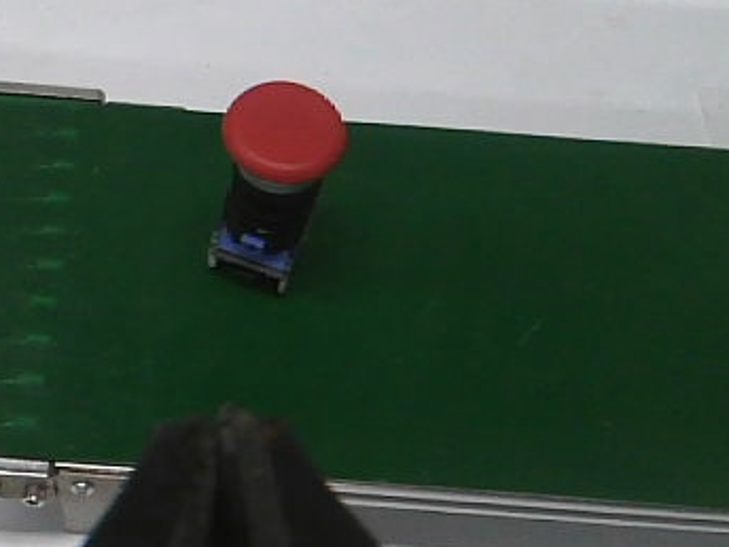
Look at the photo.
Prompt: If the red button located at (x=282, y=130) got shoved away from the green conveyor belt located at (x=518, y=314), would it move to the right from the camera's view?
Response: no

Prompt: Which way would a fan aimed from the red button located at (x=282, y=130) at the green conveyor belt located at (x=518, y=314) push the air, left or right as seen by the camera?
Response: right

